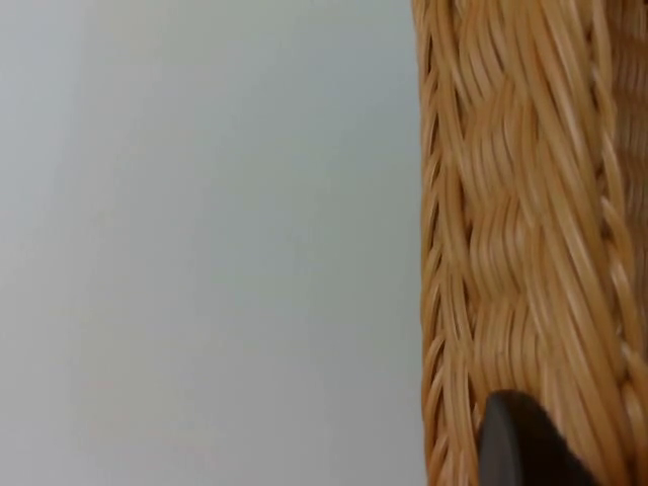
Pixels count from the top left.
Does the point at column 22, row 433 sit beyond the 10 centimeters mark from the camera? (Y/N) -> Y
